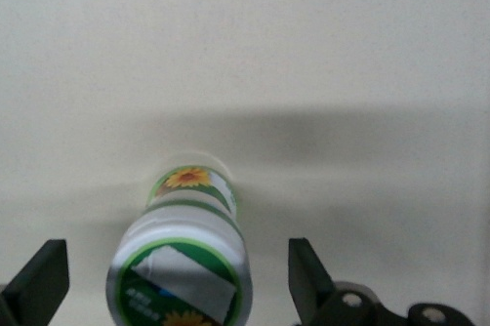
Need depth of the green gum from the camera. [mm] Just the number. 131
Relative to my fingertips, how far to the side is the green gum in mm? right: 3
